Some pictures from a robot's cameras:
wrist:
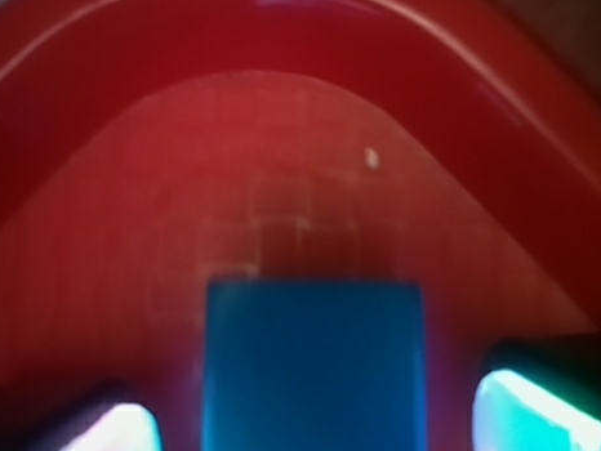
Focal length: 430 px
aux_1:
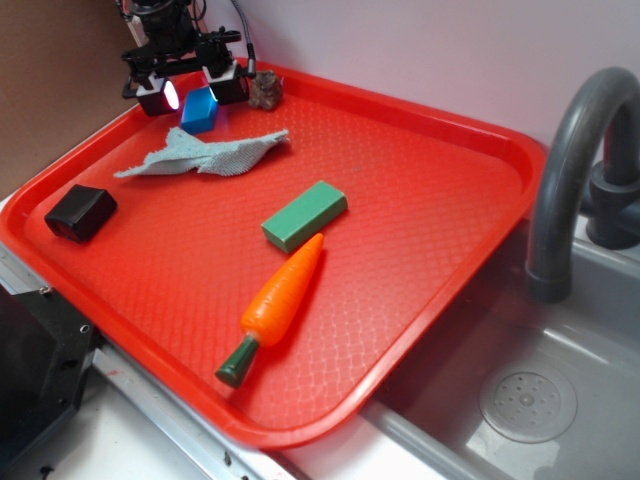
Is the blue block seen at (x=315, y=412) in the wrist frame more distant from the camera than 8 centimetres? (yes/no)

No.

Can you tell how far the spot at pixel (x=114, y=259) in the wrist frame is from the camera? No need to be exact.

That's 7 centimetres.

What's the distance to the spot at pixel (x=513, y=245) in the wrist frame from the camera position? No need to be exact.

I'd estimate 7 centimetres.

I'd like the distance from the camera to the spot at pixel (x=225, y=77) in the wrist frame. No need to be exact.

Looks like 7 centimetres.

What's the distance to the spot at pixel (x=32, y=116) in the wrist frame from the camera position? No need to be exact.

About 6 centimetres.

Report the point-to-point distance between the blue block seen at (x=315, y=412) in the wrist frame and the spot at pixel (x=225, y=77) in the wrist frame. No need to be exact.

Around 6 centimetres, point to point.

